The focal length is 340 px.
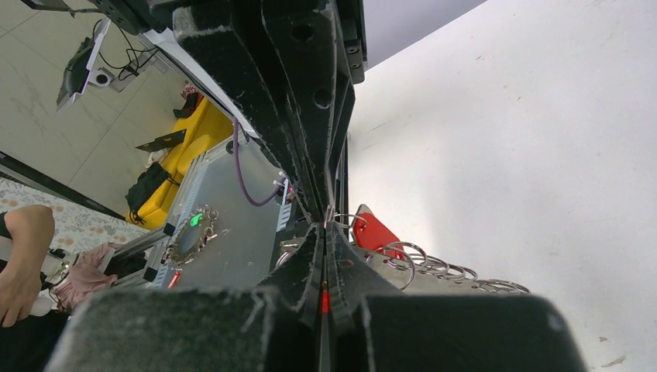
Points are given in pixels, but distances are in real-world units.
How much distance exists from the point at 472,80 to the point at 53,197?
8.628 feet

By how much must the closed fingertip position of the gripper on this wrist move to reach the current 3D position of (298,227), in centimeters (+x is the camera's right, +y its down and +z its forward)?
(-4.9, 4.7, 41.1)

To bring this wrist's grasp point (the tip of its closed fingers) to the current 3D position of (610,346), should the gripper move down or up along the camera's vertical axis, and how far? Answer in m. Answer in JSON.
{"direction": "down", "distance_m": 0.103}

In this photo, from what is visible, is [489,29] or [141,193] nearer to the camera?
[489,29]

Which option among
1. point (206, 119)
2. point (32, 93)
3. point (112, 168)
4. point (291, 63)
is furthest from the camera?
point (206, 119)

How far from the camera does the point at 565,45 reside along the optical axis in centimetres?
45.1

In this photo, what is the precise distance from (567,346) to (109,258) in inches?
44.04

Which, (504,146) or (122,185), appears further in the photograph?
(122,185)

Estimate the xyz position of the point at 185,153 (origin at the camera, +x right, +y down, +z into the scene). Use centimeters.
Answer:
(-116.0, -28.3, 269.8)

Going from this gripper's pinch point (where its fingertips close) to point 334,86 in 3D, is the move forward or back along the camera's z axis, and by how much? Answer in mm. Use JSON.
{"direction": "back", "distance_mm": 18}

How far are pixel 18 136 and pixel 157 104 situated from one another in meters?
1.13

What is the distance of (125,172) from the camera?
104.06 inches

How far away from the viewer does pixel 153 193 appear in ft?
7.83

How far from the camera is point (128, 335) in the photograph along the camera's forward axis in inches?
1.20

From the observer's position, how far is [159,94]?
3.13 metres

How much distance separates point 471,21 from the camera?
0.61 meters

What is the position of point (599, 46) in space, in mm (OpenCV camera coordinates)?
(342, -179, 418)

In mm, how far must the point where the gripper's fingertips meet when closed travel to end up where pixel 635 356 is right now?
268

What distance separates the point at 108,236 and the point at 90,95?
1.12 m

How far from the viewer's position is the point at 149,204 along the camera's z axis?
7.631ft

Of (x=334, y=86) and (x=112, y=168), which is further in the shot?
(x=112, y=168)

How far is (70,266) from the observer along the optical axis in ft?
2.89

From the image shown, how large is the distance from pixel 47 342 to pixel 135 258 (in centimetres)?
28.3

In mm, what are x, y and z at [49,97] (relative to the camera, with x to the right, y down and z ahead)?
(-1956, -640, 2314)

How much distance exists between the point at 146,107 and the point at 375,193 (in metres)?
3.09

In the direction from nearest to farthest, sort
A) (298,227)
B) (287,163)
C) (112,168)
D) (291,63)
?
(291,63) < (287,163) < (298,227) < (112,168)

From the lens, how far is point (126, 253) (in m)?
0.91
